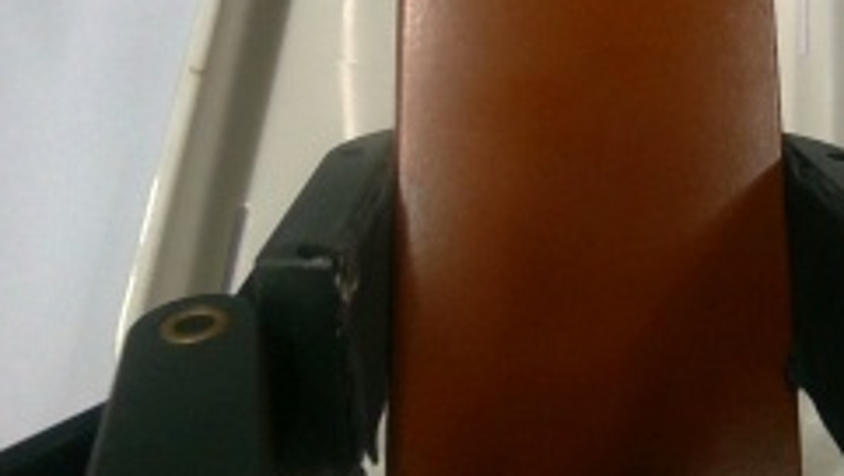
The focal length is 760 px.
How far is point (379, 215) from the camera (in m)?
0.09
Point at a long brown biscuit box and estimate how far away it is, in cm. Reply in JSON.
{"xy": [583, 159], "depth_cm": 9.0}
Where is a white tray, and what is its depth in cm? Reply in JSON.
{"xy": [211, 89], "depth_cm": 18.9}
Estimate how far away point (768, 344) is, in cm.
8.8
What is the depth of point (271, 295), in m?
0.07
